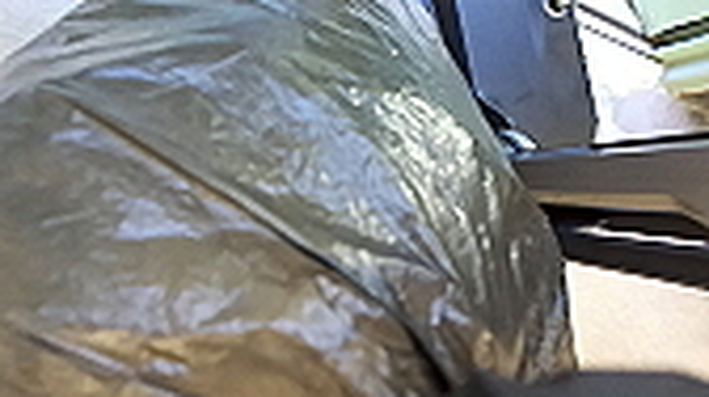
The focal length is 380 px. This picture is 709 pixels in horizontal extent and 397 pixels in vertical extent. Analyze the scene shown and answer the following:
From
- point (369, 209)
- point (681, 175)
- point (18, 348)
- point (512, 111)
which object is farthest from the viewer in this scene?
point (512, 111)

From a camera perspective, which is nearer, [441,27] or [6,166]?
[6,166]

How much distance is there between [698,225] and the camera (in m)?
0.19

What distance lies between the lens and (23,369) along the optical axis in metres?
0.09

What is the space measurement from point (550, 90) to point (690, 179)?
0.44 m

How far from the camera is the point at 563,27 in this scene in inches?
24.02

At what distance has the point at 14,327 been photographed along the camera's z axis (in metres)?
0.09

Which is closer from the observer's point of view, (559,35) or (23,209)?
(23,209)

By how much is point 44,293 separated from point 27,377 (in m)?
0.02

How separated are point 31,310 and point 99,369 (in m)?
0.02

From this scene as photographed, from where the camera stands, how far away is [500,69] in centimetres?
53.9

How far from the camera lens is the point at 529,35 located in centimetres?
57.4

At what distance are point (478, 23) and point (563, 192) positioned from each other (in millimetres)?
390

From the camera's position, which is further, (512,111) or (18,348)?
(512,111)

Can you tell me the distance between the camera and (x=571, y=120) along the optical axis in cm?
58.2

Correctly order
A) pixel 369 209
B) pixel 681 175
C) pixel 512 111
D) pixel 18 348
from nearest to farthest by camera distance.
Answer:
pixel 18 348
pixel 369 209
pixel 681 175
pixel 512 111

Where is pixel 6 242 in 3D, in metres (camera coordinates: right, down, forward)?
(-0.089, 0.011, 0.098)

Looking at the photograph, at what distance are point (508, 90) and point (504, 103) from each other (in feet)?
0.07

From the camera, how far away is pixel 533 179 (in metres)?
0.26

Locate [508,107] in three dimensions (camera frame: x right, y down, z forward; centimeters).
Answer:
(21.5, -12.7, 53.3)

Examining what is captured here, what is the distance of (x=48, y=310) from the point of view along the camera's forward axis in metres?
0.09

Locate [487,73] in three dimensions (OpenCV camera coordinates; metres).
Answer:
(0.184, -0.173, 0.529)
